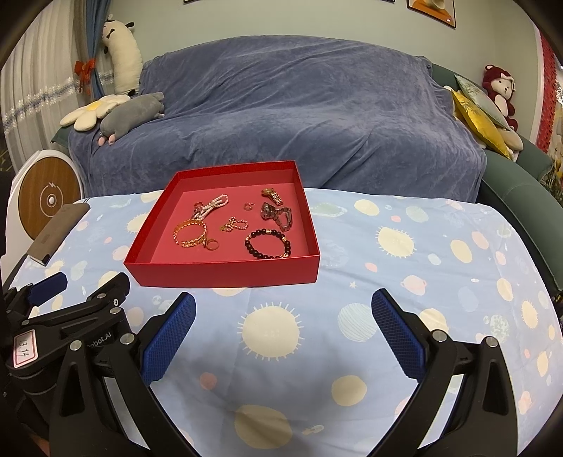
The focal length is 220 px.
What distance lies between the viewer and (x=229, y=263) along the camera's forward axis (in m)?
0.220

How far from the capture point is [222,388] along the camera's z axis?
0.160 m

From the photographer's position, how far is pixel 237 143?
30.06 inches

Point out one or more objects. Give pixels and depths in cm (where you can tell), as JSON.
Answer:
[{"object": "gold chain", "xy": [233, 224]}, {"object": "red open box", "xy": [225, 274], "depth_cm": 23.1}, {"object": "pearl strand", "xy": [211, 205]}, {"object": "dark phone-like slab", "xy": [56, 232]}, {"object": "gold cuff bracelet", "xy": [189, 232]}, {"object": "dark bead bracelet", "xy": [269, 244]}]

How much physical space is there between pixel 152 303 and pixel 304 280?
0.196m

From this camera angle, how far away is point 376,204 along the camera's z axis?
38.0cm

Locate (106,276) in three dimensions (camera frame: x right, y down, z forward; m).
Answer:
(-0.275, 0.076, 0.251)

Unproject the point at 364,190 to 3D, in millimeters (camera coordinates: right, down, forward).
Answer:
(323, -150, 797)

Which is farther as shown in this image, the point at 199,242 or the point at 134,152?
the point at 134,152

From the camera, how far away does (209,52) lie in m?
1.006

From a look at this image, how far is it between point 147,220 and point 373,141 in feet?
2.586

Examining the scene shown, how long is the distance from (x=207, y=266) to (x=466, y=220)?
48.5 centimetres

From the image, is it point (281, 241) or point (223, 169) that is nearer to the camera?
point (281, 241)

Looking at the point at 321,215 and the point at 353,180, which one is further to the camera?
the point at 353,180

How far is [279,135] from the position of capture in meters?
0.749

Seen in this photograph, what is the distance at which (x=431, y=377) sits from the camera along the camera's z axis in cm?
4.0

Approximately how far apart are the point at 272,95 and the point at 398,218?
0.950 metres

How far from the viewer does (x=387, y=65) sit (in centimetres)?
95.1
